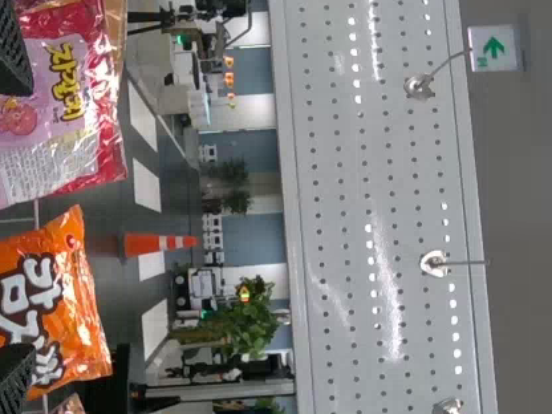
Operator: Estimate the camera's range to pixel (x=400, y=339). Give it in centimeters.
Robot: 50.4
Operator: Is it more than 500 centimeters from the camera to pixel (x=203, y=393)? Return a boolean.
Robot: False
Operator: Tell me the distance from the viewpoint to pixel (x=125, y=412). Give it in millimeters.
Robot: 3250
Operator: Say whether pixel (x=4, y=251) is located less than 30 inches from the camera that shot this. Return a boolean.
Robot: True
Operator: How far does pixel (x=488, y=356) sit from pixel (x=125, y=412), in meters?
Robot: 3.202
